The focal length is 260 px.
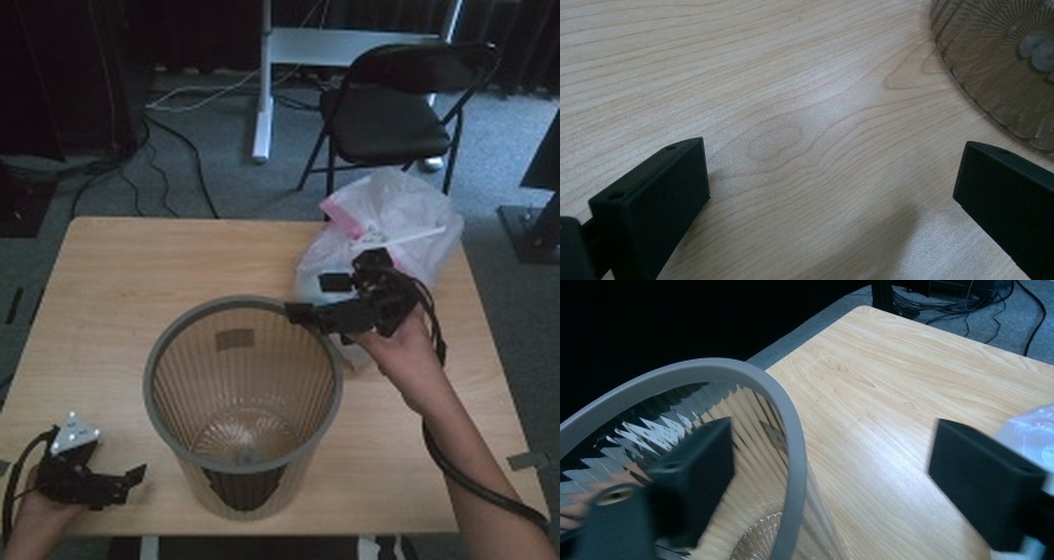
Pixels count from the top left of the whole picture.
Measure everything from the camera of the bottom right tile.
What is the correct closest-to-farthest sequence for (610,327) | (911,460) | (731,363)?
(731,363) → (911,460) → (610,327)

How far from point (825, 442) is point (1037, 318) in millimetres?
1501

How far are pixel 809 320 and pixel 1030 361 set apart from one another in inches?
51.77

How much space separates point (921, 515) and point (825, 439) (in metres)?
0.18

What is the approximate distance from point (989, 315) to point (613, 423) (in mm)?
1738

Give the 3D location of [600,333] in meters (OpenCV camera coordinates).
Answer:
(-0.772, -0.320, 0.950)

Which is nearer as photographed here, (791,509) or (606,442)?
(791,509)

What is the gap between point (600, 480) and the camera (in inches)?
7.79

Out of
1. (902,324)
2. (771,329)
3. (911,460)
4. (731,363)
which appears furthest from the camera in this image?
(771,329)

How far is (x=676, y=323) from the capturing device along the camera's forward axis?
1.09 meters

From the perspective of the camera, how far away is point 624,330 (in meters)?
0.99

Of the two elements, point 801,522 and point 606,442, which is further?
point 606,442

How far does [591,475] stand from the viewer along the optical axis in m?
0.20

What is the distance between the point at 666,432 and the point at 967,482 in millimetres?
210

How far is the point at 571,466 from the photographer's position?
0.613 feet

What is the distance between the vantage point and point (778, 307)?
52.84 inches

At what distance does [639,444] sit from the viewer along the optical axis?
207 mm

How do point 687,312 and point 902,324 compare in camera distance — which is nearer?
point 902,324

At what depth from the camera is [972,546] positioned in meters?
0.28

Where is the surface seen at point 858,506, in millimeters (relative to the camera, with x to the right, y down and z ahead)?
(68, 117, 344)

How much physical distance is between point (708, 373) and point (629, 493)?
0.13 metres

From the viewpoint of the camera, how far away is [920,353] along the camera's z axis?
49.2 centimetres

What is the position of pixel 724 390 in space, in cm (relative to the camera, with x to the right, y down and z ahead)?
(-5.9, -2.2, 18.5)
